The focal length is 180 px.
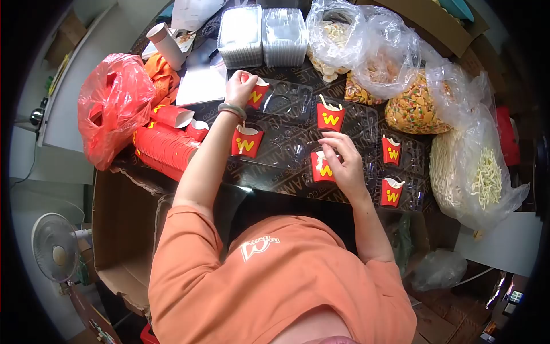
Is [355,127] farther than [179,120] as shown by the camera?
Yes

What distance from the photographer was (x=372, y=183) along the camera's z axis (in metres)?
0.453

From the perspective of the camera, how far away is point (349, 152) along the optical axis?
0.302m

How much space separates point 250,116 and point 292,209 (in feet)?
1.484

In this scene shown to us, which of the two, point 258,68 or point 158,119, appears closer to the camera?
point 158,119

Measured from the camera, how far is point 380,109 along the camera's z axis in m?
0.475

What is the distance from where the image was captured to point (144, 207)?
56.0 centimetres

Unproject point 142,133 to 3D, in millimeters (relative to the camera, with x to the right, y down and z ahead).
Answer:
(-402, -124, 390)

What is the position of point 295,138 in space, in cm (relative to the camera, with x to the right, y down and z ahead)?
(4.2, -9.8, 45.3)

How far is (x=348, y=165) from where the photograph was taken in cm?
30.1

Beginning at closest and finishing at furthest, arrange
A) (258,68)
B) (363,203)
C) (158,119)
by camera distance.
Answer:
1. (363,203)
2. (158,119)
3. (258,68)

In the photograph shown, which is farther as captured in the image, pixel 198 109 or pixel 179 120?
pixel 198 109

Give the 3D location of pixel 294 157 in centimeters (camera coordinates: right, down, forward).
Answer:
(4.0, -4.6, 44.9)

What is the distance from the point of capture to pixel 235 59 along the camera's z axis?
421 millimetres

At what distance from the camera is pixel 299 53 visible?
0.407m

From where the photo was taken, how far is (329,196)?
0.451m

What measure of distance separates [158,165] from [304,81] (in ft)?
1.636

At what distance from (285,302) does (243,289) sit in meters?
0.054

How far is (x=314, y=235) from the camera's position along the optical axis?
360 millimetres

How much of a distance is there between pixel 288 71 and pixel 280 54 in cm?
7.9

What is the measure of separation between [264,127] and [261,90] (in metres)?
0.104

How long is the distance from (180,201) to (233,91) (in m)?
0.254

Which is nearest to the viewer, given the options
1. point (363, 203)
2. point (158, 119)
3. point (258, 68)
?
point (363, 203)
